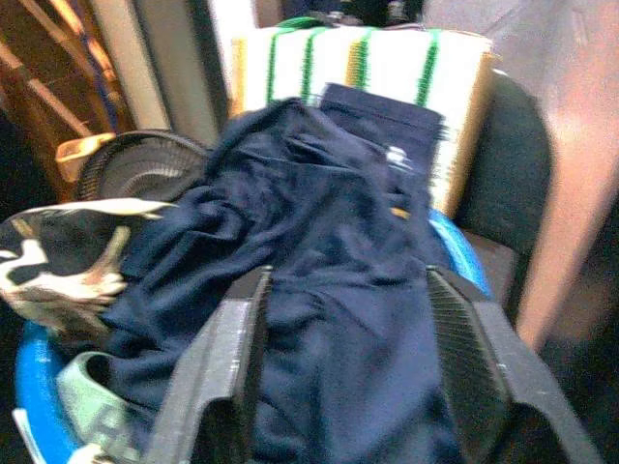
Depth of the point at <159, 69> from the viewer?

The estimated depth of the point at <159, 69> from the camera is 105.1 centimetres.

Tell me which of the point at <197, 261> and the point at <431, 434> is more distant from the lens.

Comparing how far the point at <197, 261> and the point at <431, 434> are from the camera, the farther is the point at <197, 261>.

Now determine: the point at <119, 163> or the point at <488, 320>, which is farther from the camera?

Of the point at <119, 163> and the point at <488, 320>, the one sitting further away is the point at <119, 163>.

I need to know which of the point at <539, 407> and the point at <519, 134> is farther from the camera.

In this photo, of the point at <539, 407> and the point at <519, 134>, the more distant one is the point at <519, 134>.

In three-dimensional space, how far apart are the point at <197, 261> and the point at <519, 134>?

The actual distance between the point at <197, 261> and the point at <519, 134> is close to 35.6 centimetres.

